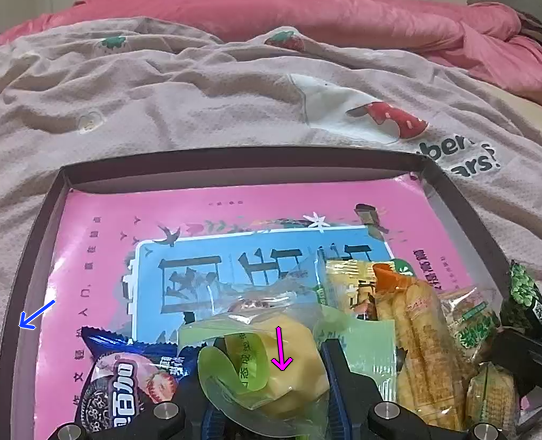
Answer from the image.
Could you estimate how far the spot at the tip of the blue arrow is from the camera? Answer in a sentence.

Measured from the camera, the spot at the tip of the blue arrow is 12.9 centimeters away.

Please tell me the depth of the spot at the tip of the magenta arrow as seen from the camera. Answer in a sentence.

The distance between the lens and the spot at the tip of the magenta arrow is 8.6 centimeters.

